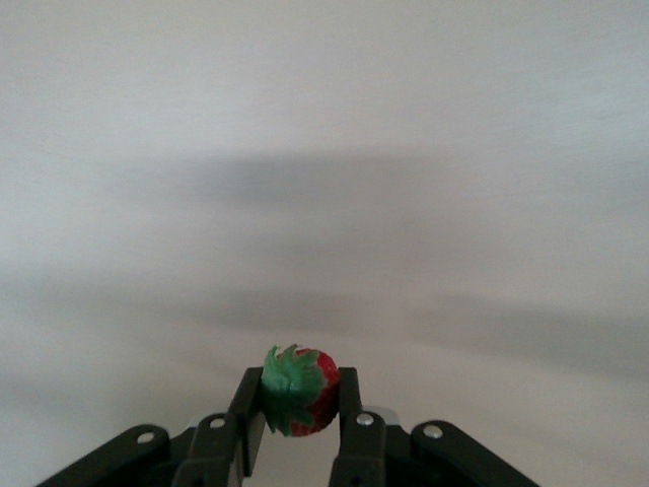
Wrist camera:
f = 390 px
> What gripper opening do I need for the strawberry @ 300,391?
2.8 centimetres
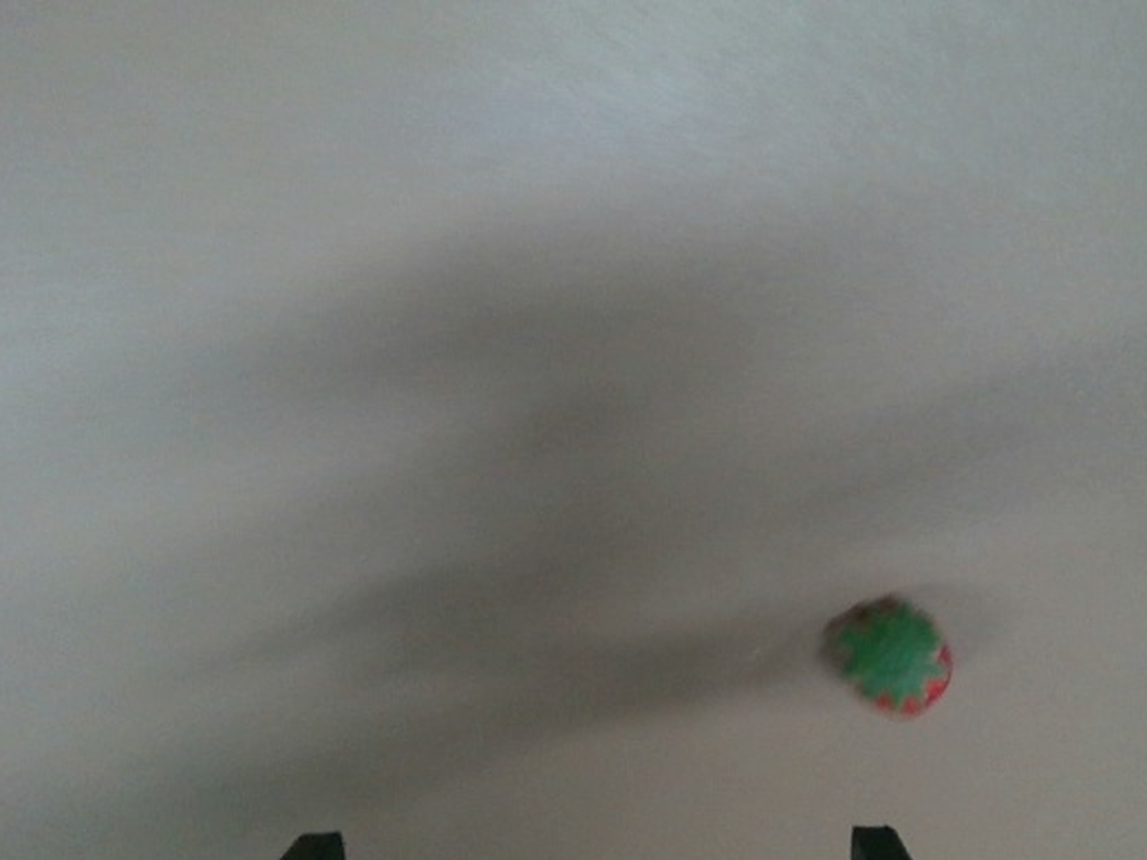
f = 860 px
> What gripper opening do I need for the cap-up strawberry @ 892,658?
3.7 centimetres
